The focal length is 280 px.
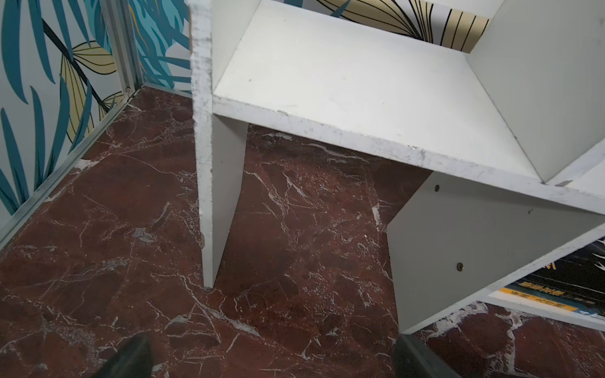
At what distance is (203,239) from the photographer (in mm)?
243

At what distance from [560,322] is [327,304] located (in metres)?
0.34

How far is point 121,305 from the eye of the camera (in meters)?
0.28

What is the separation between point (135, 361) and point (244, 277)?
0.27 m

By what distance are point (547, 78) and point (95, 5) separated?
22.93 inches

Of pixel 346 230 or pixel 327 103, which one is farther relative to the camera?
pixel 346 230

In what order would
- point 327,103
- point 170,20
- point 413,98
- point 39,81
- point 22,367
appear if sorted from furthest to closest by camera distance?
point 170,20 → point 39,81 → point 22,367 → point 413,98 → point 327,103

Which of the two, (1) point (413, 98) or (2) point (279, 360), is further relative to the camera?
(2) point (279, 360)

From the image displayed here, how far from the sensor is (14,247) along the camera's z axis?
286 millimetres

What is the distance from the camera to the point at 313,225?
0.42 metres

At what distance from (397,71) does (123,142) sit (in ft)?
1.36

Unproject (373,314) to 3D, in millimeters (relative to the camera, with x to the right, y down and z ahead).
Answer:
(87, 148, 363)

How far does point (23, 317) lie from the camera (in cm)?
25.2

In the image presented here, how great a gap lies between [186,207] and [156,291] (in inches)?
4.51

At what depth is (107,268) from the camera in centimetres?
30.3

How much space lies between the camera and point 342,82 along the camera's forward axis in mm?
181

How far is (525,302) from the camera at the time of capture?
280 millimetres

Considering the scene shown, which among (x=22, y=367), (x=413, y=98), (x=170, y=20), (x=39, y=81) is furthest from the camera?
(x=170, y=20)

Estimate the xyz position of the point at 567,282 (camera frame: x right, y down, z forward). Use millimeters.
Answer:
(235, 78, 277)

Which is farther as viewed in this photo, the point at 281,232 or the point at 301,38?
the point at 281,232

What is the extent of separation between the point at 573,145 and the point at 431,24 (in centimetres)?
37.5

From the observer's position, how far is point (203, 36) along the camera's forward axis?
0.393ft

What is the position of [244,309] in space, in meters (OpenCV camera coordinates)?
(-0.070, 0.133, 0.320)
